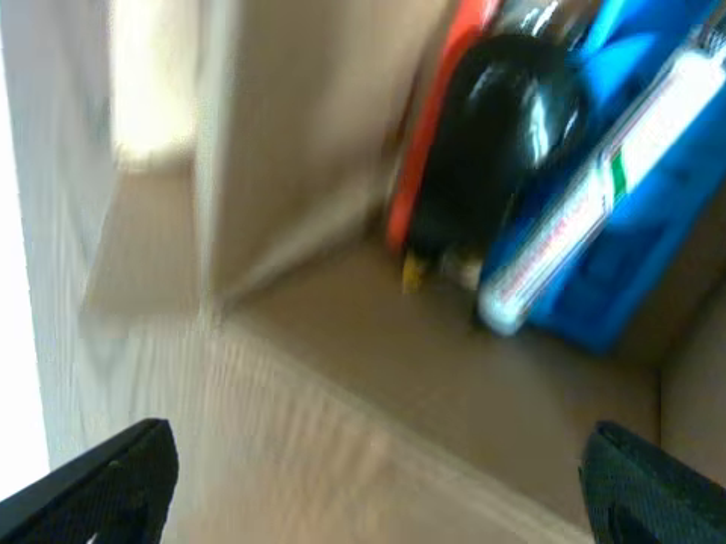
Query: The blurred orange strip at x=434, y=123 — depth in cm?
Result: 16.8
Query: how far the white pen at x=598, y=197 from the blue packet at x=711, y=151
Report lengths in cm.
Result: 3.2
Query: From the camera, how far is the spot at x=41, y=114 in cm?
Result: 33.5
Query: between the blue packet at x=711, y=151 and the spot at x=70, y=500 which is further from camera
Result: blue packet at x=711, y=151
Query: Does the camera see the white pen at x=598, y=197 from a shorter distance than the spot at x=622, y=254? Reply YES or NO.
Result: YES
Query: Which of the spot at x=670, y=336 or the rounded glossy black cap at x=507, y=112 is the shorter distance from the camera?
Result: rounded glossy black cap at x=507, y=112
